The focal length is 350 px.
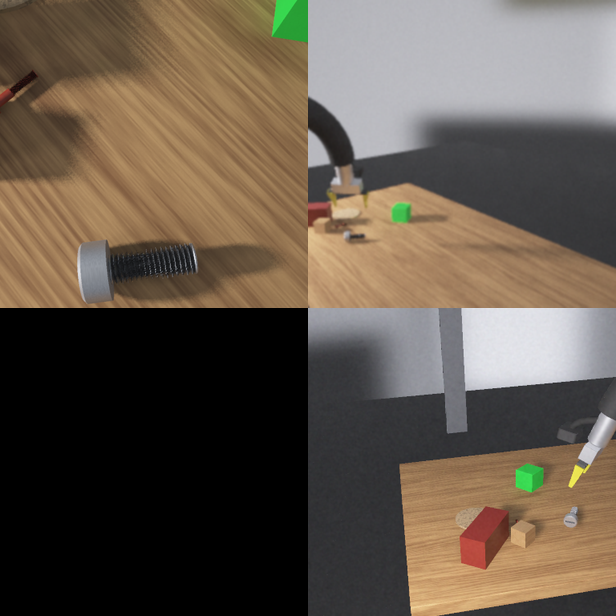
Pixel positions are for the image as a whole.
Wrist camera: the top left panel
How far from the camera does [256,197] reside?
0.205 metres

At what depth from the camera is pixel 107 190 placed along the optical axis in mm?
202

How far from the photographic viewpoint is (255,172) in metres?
0.208

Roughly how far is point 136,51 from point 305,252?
15.5cm

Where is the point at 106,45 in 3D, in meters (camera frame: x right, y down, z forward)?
(-0.030, -0.069, 0.221)

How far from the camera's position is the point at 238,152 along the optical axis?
21.0 cm

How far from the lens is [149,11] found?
0.227 meters

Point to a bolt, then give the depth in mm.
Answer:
[116,268], 174 mm

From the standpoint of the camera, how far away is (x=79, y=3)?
8.91 inches

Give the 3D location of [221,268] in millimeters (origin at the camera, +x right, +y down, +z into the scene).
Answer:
(37, 64, 195)

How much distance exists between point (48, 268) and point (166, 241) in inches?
2.68

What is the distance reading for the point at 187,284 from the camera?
0.193 metres

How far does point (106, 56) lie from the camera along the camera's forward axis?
219mm

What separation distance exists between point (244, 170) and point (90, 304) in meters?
0.116

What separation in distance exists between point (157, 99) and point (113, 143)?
3.9 centimetres
